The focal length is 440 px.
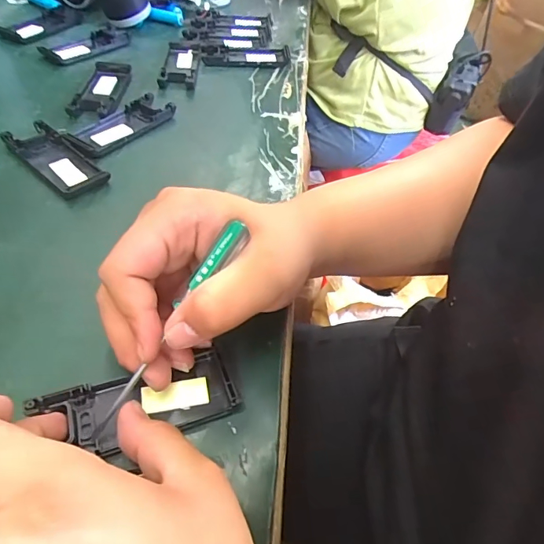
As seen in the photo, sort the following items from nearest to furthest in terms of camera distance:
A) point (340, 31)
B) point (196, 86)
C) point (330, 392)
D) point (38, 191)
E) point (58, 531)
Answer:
point (58, 531) → point (38, 191) → point (330, 392) → point (196, 86) → point (340, 31)

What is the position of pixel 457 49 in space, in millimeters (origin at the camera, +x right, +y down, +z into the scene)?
(329, -392, 777)

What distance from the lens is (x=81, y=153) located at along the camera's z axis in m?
0.372

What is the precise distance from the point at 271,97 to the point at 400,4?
1.155 feet

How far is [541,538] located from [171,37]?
23.72 inches

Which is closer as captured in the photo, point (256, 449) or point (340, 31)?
point (256, 449)

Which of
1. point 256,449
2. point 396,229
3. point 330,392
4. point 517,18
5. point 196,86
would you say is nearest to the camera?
point 256,449

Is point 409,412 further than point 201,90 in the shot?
No

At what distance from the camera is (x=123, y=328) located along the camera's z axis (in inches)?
8.45

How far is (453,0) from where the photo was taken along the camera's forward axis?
698 mm

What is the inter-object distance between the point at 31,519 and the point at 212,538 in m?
0.059

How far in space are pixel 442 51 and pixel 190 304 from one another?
747mm

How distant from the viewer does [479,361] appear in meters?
0.236

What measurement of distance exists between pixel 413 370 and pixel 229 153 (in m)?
0.239

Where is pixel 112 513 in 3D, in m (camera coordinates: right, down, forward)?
(-0.048, 0.073, 0.133)

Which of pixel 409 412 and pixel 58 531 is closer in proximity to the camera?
pixel 58 531

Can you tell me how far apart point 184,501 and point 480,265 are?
0.204 metres

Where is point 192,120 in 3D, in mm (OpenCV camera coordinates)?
(-79, -151, 440)

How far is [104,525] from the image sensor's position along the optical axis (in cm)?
12.9

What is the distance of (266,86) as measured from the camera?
485 millimetres

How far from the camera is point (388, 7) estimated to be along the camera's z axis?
2.182 ft

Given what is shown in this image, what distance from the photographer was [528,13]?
64.41 inches

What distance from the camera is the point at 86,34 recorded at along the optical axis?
54.8 cm
